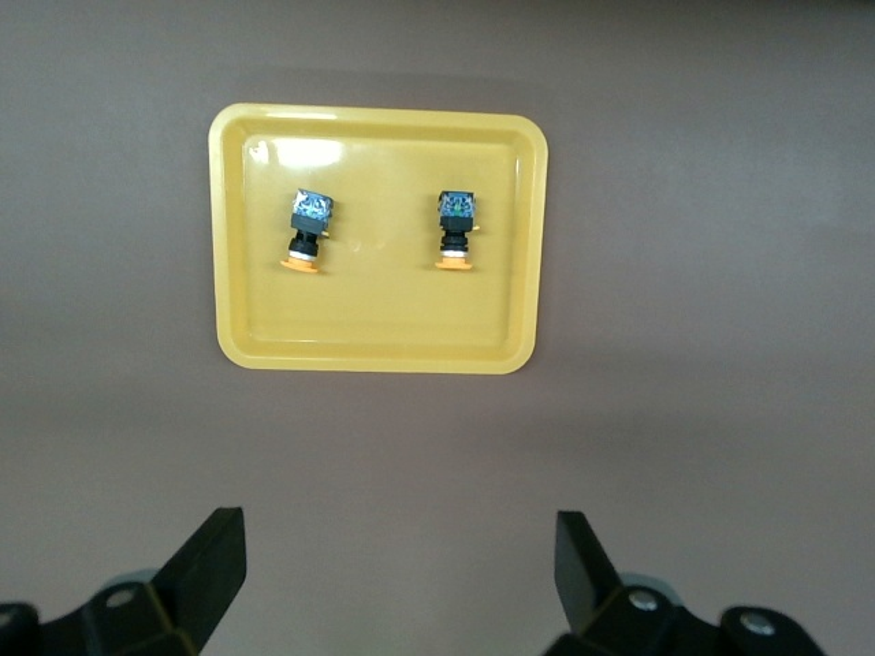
> I'm about to grab the yellow tray. How wide is it, in meters? Roughly is fine. Number only.
0.33
